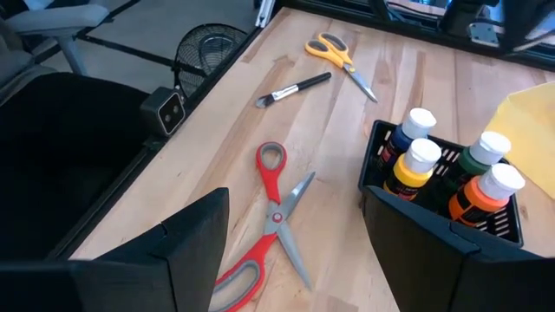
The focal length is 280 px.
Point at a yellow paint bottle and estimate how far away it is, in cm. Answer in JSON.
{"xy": [413, 168], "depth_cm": 25.8}
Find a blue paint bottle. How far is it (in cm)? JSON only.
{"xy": [419, 122], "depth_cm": 27.7}
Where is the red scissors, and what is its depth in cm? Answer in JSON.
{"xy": [280, 209], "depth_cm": 31.4}
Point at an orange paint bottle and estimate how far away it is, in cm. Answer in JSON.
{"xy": [480, 198], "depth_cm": 25.5}
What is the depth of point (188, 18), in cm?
224.9
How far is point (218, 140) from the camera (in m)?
0.374
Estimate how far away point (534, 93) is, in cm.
39.2
